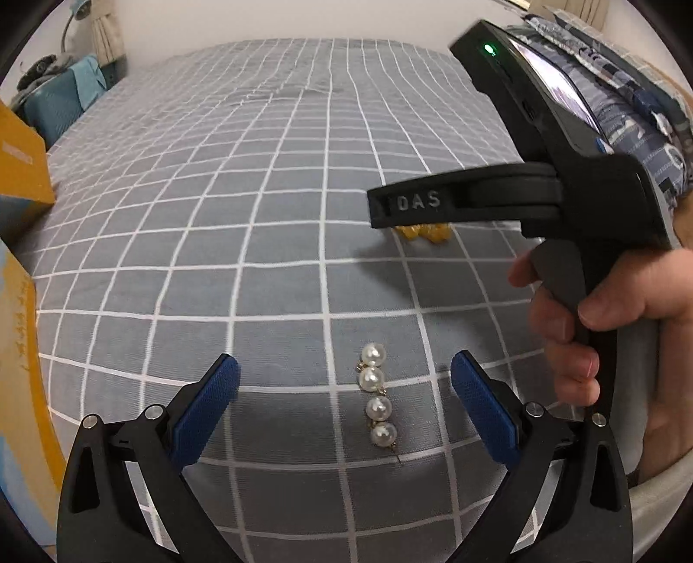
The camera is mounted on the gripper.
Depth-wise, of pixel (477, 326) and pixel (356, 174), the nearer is pixel (477, 326).
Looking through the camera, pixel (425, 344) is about 13 cm away.
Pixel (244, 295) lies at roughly 14 cm from the camera.
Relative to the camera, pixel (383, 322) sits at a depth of 14 cm.
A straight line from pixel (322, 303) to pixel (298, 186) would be 11 cm long.
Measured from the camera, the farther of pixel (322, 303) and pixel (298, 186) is pixel (298, 186).
